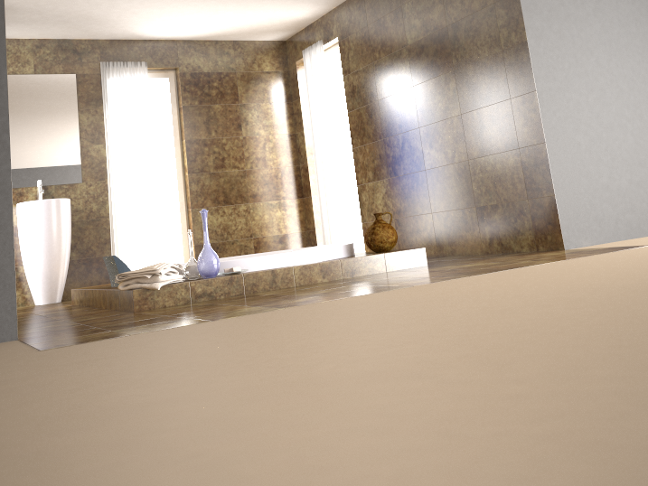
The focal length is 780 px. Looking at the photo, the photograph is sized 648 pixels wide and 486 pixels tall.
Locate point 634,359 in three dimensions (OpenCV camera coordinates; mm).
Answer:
(561, 205, 1477)

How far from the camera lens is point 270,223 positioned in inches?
332

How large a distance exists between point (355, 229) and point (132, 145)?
8.16ft

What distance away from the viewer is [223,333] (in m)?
2.84

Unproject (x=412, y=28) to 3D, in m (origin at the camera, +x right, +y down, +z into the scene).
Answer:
(0.75, -1.79, 6.39)

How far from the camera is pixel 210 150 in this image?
816cm

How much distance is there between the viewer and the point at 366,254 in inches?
220

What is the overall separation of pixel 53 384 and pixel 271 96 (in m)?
6.64

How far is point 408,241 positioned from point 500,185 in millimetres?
1355

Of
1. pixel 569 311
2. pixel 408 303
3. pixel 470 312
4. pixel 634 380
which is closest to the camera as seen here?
pixel 634 380

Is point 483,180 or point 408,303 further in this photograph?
point 483,180

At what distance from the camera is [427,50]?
624cm

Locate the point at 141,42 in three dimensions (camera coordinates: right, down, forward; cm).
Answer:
(-189, -204, 787)

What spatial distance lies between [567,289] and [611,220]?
2.87m

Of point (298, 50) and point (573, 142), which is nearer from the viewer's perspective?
point (573, 142)

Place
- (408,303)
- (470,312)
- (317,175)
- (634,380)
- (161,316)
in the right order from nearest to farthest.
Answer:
(634,380) < (470,312) < (408,303) < (161,316) < (317,175)

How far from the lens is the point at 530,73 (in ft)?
17.2

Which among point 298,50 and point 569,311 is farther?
point 298,50

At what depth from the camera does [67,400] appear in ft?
6.13

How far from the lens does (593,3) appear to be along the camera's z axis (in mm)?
5525

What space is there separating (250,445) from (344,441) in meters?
0.15

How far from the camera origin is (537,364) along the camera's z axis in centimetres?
156

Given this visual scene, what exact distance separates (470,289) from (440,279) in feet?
2.41
